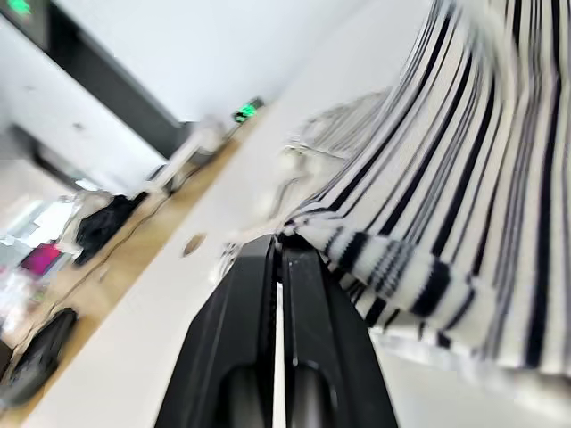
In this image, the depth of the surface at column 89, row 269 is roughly 32 inches.
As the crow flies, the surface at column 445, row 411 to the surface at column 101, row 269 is 32 inches.
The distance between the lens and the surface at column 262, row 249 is 3 inches.
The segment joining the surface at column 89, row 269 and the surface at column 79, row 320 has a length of 14 inches.
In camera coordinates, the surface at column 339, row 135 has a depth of 12 inches.
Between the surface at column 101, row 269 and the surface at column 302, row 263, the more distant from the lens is the surface at column 101, row 269.
